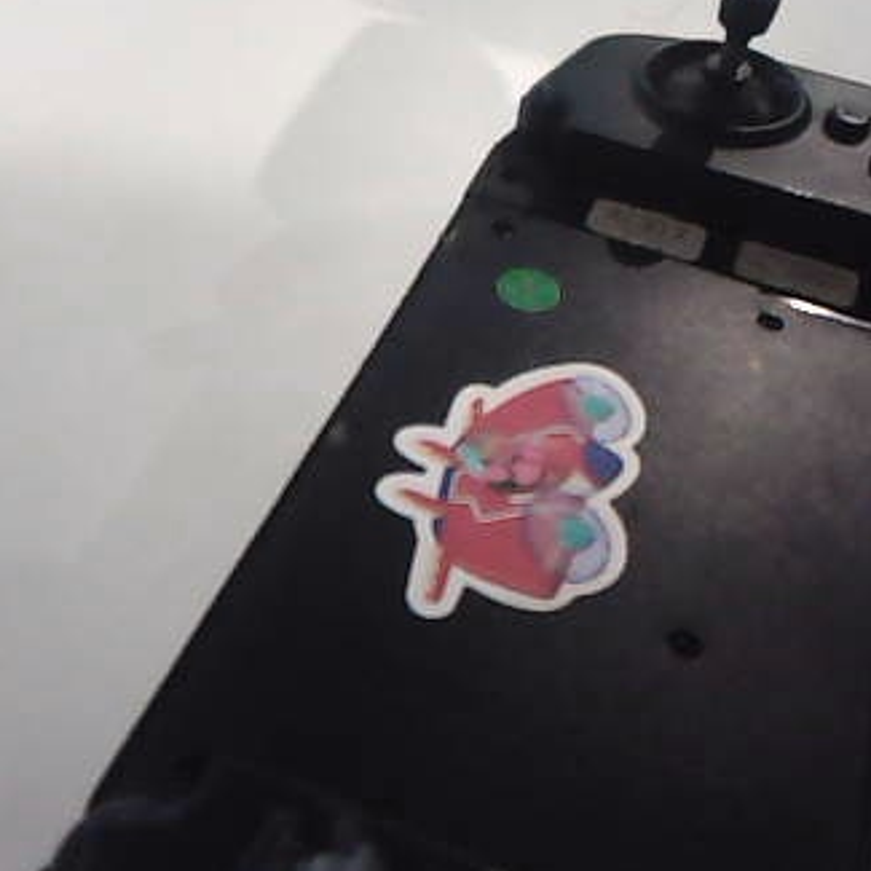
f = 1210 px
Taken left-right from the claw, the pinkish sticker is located 2.2 cm right.
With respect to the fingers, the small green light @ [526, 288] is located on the right.
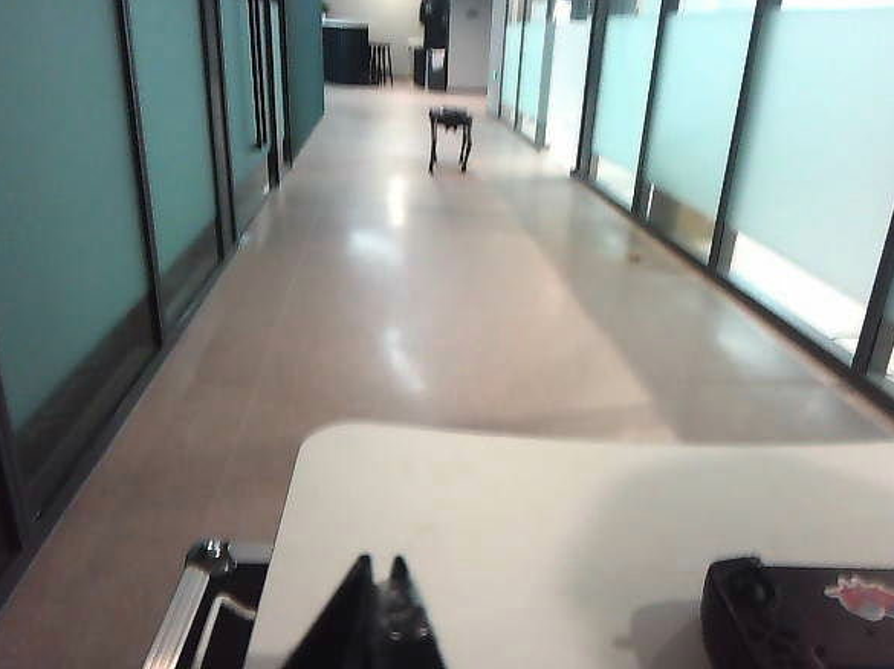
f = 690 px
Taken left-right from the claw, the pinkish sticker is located 26.3 cm right.
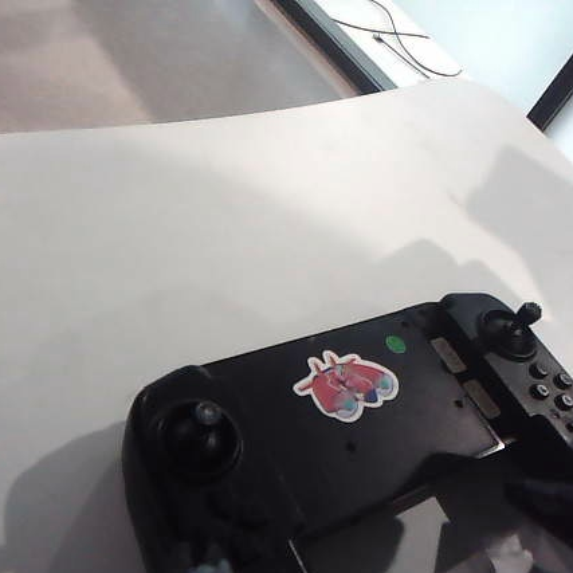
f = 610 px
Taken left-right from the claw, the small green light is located 7.6 cm right.
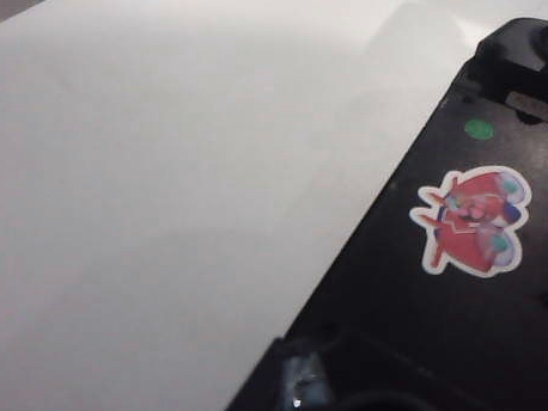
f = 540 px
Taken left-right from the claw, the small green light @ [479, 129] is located 5.8 cm right.
